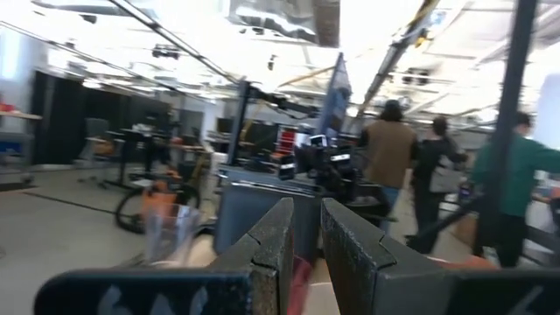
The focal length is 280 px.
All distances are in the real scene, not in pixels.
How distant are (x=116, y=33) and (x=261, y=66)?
9.163 ft

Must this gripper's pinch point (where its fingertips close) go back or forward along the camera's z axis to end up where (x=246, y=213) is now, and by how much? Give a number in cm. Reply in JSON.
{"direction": "forward", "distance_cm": 52.3}

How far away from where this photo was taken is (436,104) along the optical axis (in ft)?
16.80

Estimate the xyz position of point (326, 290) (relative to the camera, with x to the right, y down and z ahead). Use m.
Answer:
(0.072, 0.209, 0.455)

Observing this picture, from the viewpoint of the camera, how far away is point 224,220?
640 mm

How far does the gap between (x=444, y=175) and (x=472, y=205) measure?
101.42 inches

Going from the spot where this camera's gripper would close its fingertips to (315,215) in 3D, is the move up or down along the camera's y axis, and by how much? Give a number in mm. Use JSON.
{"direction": "down", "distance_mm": 102}

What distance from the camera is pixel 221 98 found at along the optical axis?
5725mm

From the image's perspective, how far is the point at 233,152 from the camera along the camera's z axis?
4.467 feet

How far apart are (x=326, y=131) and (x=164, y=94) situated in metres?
5.30

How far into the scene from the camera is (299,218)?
2.035 feet

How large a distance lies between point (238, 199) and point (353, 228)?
57.8cm

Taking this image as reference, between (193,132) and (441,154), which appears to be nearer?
(441,154)

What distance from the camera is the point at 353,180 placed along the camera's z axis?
715mm

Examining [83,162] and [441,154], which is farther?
[83,162]

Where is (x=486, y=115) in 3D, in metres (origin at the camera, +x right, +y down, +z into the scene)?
(3.522, -0.784, 4.850)

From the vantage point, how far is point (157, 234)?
0.47 meters

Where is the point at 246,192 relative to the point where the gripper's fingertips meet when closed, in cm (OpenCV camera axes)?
(-9.1, 5.2, 53.0)

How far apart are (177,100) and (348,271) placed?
613.1 centimetres

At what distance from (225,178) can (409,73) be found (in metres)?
4.89

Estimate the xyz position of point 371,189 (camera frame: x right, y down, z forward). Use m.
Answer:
(0.263, 0.086, 0.836)

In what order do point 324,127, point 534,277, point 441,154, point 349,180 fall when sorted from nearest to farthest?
point 534,277, point 349,180, point 324,127, point 441,154

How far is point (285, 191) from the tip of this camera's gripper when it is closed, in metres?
0.54

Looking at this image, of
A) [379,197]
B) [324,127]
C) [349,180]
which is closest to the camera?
[349,180]

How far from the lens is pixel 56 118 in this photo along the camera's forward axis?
5.04m

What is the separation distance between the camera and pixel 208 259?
632mm

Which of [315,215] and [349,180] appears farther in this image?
[349,180]
